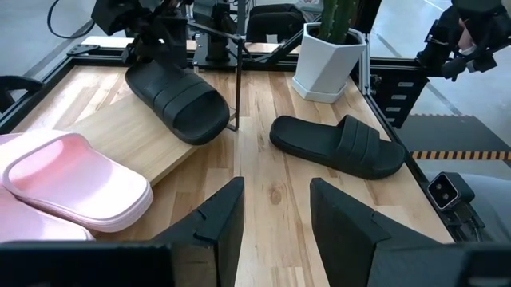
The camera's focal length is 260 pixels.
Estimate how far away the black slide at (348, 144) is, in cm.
46.2
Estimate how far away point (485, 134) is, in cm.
196.8
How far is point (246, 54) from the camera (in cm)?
72.4
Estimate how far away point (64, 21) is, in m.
3.184
